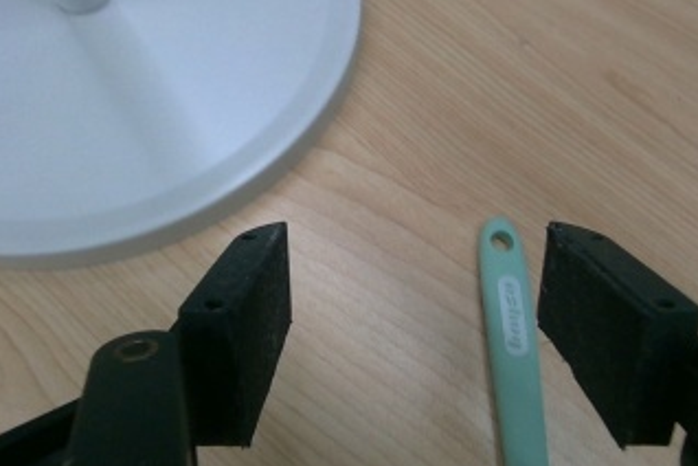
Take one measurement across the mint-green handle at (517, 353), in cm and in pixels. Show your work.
Real size ~ 1.4 cm
Edges: (489, 357), (537, 351)
Size in pixels = sqrt((537 - 489)**2 + (357 - 351)**2) = 48 px
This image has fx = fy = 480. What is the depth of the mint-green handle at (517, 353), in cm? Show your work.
Distance = focal length * real size / size in pixels = 480 * 1.4 / 48 = 14.0 cm
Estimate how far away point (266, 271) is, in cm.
8.5
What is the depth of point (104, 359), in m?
0.063
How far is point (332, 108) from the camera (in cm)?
17.3
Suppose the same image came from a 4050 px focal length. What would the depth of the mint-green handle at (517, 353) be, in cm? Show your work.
Distance = focal length * real size / size in pixels = 4050 * 1.4 / 48 = 118.1 cm
